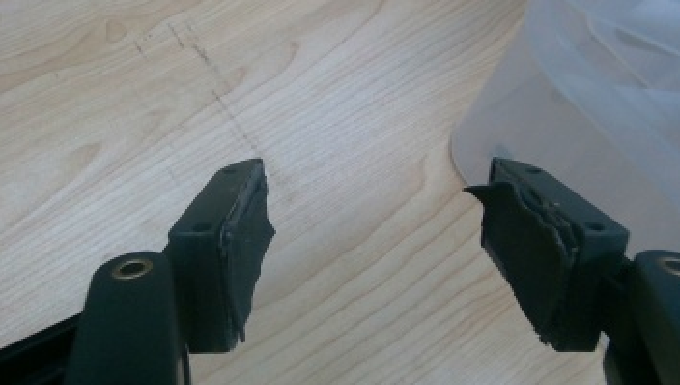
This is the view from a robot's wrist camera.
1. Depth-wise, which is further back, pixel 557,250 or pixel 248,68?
pixel 248,68
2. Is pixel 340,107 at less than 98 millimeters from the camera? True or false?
False.
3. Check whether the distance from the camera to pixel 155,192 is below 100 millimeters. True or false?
False.
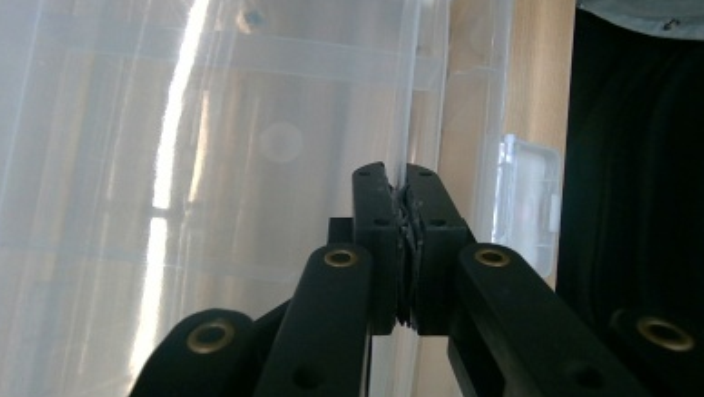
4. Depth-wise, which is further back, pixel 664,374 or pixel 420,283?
pixel 420,283
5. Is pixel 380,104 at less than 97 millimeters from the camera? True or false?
False.
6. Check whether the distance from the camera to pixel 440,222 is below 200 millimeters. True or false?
True.
